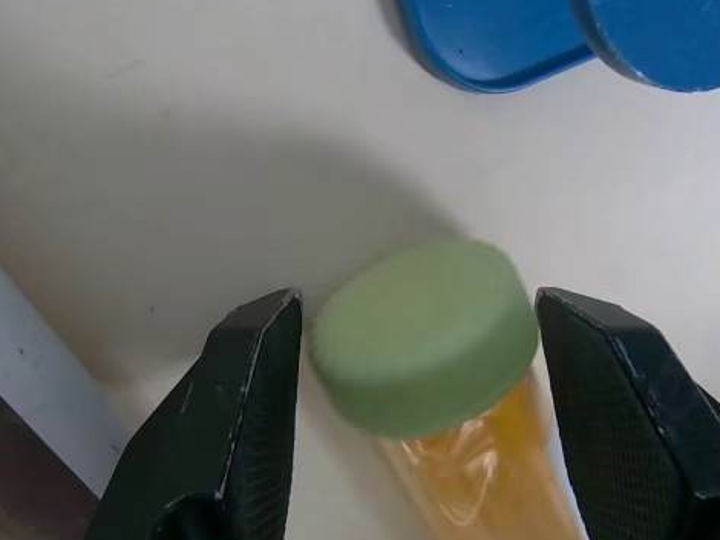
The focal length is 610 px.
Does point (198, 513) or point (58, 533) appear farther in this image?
point (58, 533)

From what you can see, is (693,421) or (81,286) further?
(81,286)

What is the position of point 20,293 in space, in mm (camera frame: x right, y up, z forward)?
(-48, -3, 86)

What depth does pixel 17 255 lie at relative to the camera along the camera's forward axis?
0.087 m

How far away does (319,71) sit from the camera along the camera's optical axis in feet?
0.307

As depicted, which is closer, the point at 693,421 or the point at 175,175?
the point at 693,421

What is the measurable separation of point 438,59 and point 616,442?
62mm

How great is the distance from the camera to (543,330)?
10.4 cm

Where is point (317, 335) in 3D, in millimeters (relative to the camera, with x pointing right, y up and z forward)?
(-7, -11, 103)

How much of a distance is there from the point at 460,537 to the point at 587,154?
0.075 m

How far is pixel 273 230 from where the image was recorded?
0.324ft

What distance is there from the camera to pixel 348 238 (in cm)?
10.2

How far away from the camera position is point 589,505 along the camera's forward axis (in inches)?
3.22

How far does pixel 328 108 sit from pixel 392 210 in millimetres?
20

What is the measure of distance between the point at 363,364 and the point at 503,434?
1.39 inches

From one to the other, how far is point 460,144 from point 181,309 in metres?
0.054

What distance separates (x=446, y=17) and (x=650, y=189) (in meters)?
0.055

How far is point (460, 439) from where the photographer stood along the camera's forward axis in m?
0.111

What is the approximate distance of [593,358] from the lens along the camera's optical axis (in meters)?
0.078

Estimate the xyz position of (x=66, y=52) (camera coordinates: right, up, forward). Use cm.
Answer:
(-4.0, 3.0, 8.3)

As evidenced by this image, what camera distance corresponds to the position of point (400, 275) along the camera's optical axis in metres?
0.102
